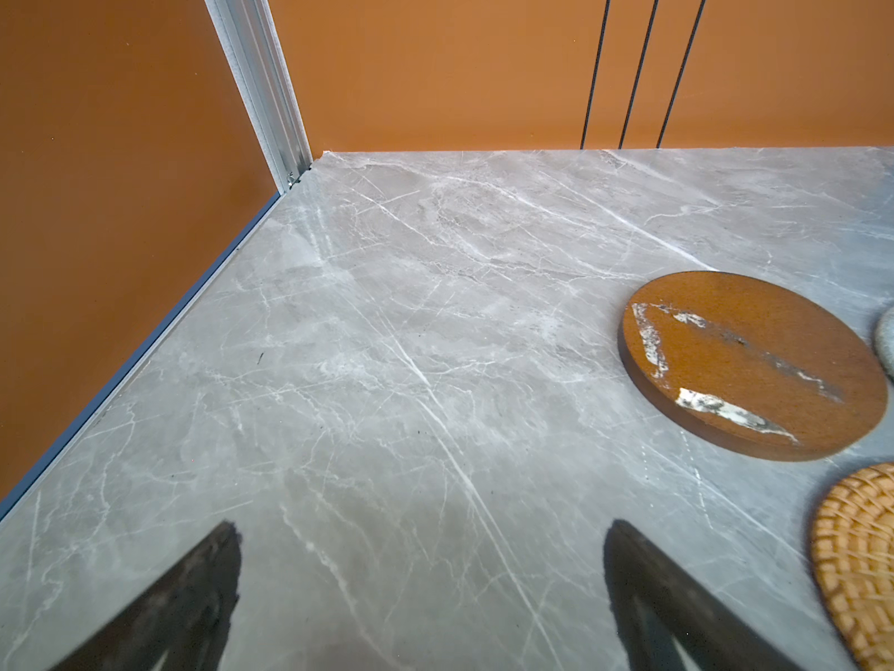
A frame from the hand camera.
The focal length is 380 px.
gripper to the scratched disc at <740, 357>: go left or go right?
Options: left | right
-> right
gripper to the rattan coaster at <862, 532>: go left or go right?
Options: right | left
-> right
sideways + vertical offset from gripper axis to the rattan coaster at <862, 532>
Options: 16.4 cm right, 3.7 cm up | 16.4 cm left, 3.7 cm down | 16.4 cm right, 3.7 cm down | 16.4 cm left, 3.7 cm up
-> 16.4 cm right, 3.7 cm down
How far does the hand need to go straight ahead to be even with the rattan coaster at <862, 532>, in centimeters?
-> 2.9 cm
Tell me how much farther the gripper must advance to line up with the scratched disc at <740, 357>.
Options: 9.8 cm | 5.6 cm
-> 9.8 cm
